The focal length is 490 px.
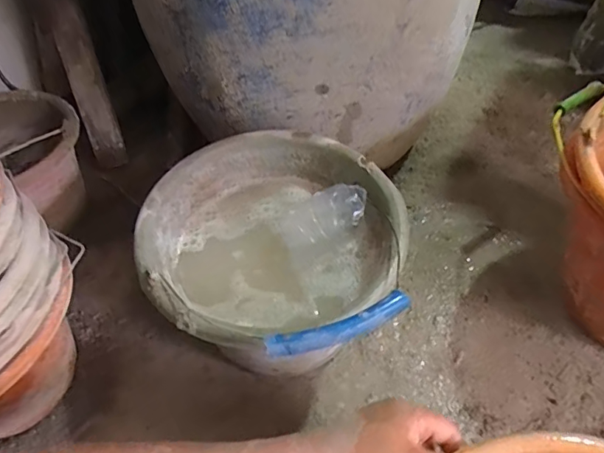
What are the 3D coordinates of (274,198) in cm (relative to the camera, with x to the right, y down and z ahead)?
(-3.4, -3.5, 62.0)

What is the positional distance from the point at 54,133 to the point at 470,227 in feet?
2.006

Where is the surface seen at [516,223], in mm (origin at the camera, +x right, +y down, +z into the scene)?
(321, -5, 739)

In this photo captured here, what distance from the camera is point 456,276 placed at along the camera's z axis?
2.258 feet

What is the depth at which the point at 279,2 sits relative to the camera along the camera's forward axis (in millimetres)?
504

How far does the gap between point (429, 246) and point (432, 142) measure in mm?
231

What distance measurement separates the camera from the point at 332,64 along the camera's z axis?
1.825 ft

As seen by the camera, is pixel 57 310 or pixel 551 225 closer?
pixel 57 310

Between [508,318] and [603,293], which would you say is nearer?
[603,293]

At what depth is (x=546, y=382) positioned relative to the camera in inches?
22.90

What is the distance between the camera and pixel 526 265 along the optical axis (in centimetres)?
69.3

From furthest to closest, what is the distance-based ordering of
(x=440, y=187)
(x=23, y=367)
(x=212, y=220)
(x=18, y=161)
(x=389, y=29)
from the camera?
1. (x=440, y=187)
2. (x=18, y=161)
3. (x=212, y=220)
4. (x=389, y=29)
5. (x=23, y=367)

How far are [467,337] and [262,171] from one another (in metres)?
0.338

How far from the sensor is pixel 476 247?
0.719 metres

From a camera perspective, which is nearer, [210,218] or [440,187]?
[210,218]

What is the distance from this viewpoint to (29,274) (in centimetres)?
45.7

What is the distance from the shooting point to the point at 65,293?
511 millimetres

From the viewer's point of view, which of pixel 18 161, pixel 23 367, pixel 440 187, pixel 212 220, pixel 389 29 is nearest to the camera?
pixel 23 367

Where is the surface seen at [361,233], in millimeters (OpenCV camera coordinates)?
(67, 8, 553)

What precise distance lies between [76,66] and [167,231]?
41.2 cm

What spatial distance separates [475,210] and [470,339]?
0.735 feet

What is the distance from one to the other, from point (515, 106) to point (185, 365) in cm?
71.8

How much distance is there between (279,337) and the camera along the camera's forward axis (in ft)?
1.298
